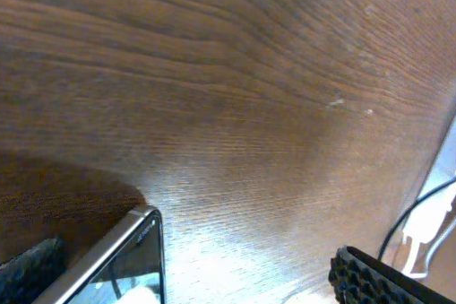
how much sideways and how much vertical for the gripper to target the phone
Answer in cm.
2.8 left and 0.6 down

